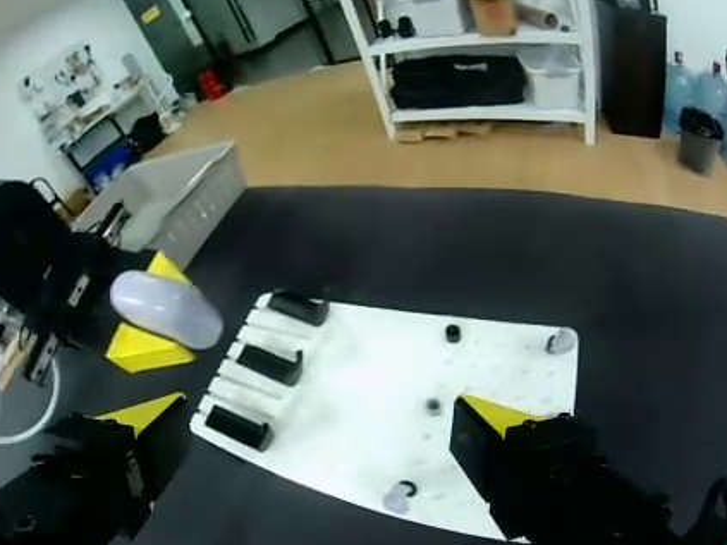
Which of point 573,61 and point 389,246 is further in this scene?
point 573,61

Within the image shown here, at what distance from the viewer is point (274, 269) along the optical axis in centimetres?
39.9

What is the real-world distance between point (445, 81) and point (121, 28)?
13.231 ft

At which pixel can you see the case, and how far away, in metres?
(164,308), 0.136 metres

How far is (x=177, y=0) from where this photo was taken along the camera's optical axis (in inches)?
114.34

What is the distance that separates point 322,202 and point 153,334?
0.34 metres

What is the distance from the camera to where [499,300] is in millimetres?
292

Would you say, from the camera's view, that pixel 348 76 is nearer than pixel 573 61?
No

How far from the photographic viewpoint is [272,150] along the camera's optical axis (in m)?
2.37

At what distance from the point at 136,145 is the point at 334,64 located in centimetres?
234.2

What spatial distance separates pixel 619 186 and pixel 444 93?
1019 millimetres

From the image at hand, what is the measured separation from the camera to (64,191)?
110.58 inches

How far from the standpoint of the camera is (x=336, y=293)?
0.35m

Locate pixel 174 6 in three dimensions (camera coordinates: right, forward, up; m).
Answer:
(-2.112, 2.953, 3.132)

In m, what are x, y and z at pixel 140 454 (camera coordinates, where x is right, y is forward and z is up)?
(-0.053, 0.068, -0.045)

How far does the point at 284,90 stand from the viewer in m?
3.33

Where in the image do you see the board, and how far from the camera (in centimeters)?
(495,370), 24.8 centimeters

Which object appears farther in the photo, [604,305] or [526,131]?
[526,131]

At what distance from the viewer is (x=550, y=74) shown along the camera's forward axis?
1.40m
